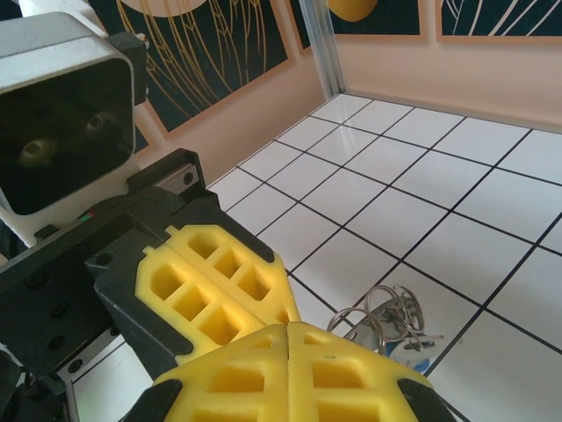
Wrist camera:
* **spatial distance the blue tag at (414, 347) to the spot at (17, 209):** 343 mm
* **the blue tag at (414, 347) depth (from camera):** 337 mm
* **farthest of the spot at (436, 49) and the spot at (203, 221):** The spot at (436, 49)
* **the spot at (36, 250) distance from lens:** 115 mm
